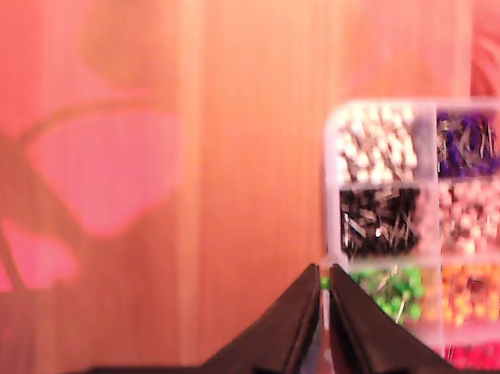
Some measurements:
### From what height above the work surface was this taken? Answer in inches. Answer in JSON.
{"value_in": 5.8}

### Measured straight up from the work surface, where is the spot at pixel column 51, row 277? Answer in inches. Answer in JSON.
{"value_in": 0.0}

